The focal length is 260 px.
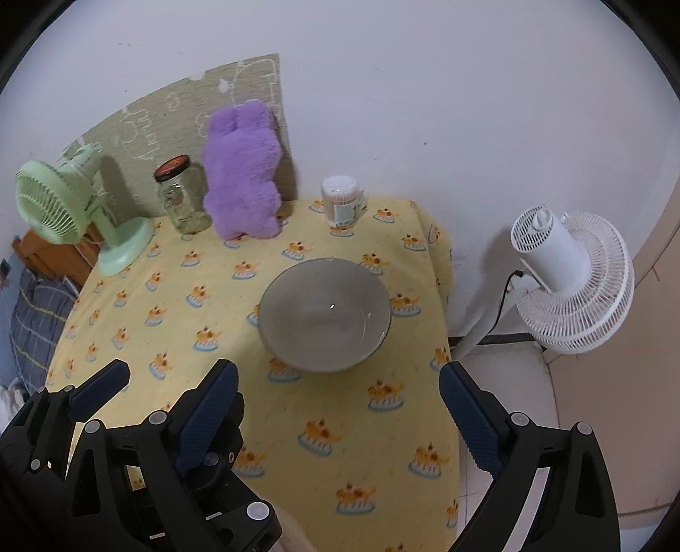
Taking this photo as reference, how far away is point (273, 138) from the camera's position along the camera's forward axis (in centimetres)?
33.1

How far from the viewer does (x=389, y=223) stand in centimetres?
41.8

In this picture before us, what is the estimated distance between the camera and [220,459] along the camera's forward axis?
0.076 metres

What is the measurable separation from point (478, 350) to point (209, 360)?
3.543 ft

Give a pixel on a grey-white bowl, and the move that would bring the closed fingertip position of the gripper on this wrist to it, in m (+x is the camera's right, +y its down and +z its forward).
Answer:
(325, 316), offset (-0.015, -0.007, 0.160)

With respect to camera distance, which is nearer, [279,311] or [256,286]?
[279,311]

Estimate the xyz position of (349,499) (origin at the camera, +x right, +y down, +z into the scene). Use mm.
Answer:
(12, 203, 196)

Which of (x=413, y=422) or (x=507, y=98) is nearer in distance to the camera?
(x=413, y=422)

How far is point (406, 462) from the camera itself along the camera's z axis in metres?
0.215

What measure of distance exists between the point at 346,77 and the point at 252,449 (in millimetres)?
495

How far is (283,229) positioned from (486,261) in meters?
0.497

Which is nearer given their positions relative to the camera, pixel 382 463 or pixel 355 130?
pixel 382 463

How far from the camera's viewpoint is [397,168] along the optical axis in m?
0.416

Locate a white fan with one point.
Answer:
(570, 280)

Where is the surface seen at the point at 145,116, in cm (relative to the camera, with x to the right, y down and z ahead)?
(-35.8, -32.4, 30.4)

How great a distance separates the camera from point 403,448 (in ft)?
0.735

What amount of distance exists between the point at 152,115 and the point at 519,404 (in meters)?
1.478

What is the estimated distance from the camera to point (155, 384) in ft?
0.880

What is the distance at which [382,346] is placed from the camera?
0.964ft
